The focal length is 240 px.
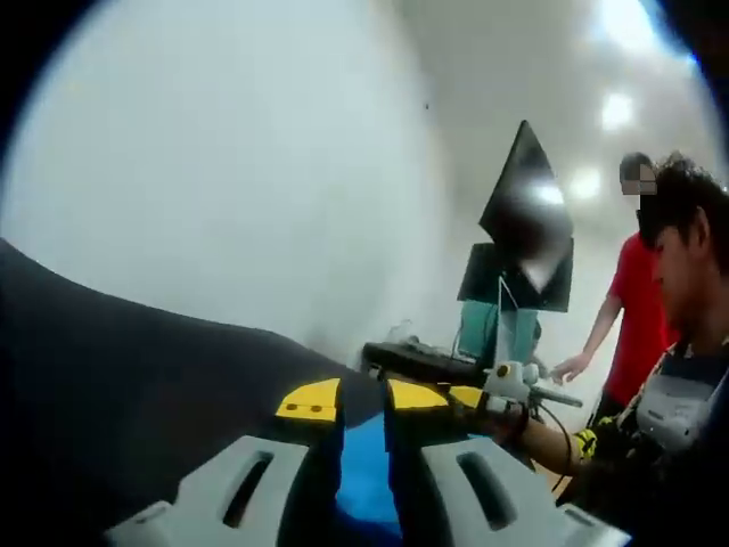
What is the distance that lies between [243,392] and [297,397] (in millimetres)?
225

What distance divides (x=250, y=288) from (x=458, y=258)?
6.964 ft

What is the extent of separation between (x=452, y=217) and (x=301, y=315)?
5.919ft

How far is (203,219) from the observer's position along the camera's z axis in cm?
42.1

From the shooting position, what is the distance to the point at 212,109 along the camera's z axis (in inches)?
13.36

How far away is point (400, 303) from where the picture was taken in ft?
4.98

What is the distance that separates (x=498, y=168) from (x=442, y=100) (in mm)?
730

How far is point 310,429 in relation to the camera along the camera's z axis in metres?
0.07

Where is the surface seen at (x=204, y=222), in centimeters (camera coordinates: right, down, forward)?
(-35.8, -11.1, 42.6)

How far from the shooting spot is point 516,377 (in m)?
0.31

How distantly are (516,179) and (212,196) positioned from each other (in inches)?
28.19

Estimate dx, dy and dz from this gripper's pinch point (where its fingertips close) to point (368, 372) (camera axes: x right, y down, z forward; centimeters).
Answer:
(-0.3, 51.1, 117.5)

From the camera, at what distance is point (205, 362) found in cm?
26.7

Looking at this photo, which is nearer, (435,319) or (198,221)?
(198,221)

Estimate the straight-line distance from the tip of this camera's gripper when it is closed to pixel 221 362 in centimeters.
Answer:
29.4

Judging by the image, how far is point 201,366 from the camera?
0.821 ft

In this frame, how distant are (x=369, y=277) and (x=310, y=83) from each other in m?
0.83

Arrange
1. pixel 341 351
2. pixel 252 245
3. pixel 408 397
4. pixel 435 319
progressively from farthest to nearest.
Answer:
1. pixel 435 319
2. pixel 341 351
3. pixel 252 245
4. pixel 408 397

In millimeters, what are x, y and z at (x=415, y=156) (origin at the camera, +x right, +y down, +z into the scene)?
(255, -652, 1215)

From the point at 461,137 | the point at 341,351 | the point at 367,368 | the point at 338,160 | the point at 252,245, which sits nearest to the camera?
the point at 252,245

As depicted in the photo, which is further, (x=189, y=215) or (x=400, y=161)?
(x=400, y=161)

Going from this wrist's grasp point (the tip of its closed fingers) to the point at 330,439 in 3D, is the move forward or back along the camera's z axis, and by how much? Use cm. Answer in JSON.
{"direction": "back", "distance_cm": 6.1}

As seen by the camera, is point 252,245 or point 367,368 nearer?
point 252,245

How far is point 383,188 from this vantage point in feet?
3.36

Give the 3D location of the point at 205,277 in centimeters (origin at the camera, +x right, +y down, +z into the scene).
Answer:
(-37.6, 0.9, 46.1)

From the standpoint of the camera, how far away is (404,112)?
1021 millimetres

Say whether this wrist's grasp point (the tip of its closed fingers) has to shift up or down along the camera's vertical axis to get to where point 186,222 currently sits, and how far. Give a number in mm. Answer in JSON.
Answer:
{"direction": "up", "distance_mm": 156}
